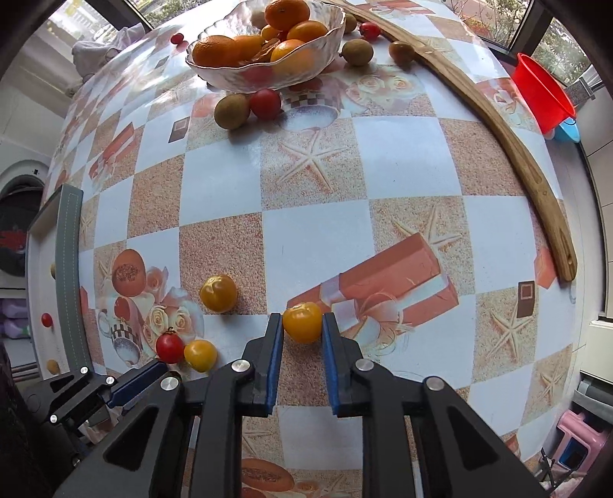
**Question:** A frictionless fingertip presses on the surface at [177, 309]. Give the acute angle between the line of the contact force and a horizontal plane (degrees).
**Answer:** About 90 degrees.

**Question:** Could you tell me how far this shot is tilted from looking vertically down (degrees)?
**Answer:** About 11 degrees.

